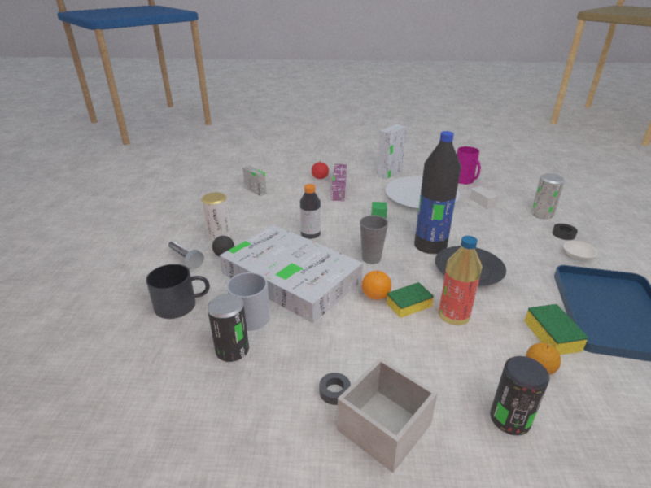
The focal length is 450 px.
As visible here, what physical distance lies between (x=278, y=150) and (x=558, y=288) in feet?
3.78

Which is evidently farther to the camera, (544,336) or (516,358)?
(544,336)

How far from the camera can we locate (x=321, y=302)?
0.96 meters

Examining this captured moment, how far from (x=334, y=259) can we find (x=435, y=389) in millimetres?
380

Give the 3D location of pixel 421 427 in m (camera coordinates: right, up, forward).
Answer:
(0.151, -0.290, 0.712)

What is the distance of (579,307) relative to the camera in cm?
100.0

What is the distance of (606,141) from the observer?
1887 mm

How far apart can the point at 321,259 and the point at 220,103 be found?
1598 mm

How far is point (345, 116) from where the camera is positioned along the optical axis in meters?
2.17

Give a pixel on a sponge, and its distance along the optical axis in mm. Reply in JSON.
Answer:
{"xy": [556, 328], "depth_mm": 889}

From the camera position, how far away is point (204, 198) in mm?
1185

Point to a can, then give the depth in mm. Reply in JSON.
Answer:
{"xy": [229, 327], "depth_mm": 817}

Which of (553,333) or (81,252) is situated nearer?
(553,333)

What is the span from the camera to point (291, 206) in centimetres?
140.5

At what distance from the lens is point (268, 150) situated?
5.916 ft

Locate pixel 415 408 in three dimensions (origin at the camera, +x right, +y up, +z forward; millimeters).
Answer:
(151, -276, 756)

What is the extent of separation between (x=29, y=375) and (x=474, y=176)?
1.35 metres

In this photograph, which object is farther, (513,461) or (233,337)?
(233,337)

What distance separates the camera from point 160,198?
1.45m

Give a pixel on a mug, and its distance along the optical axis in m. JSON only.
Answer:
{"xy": [255, 302], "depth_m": 0.907}
